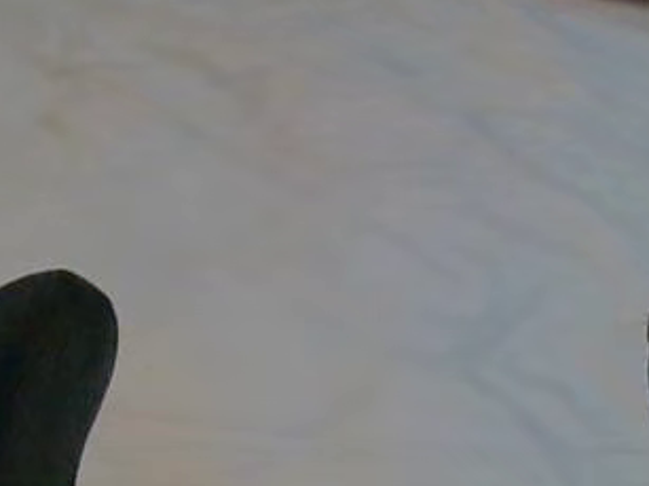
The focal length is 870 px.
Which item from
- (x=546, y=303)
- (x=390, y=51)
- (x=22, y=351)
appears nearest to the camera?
(x=22, y=351)

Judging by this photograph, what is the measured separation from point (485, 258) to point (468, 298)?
3.1 centimetres

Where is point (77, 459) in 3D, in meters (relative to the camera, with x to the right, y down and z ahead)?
(-0.027, 0.024, 0.092)

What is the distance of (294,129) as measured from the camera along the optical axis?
0.513 meters

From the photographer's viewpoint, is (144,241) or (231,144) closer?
(144,241)

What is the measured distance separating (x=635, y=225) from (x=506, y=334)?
0.342 feet

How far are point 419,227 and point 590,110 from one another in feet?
0.501

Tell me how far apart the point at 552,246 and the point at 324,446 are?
0.523 feet

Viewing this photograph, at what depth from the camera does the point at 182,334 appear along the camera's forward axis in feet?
1.244

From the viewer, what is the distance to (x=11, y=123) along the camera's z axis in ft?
1.749

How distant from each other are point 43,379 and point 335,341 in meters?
0.294

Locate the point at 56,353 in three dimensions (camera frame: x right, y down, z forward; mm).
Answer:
(-27, 11, 86)

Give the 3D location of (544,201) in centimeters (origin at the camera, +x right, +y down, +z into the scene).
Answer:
(11.3, -2.1, 44.4)

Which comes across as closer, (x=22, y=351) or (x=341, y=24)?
(x=22, y=351)

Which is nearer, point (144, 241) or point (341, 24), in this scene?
point (144, 241)

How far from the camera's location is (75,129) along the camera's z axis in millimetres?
525

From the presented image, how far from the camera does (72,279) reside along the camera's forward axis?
0.095 meters

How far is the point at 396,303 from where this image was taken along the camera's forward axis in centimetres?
39.0

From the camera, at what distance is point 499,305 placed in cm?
38.6

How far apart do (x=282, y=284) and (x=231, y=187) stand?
0.289 feet

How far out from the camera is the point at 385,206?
44.8cm

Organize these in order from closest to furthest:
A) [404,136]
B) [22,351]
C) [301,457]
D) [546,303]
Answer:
[22,351] < [301,457] < [546,303] < [404,136]

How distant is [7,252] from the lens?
42.8 centimetres
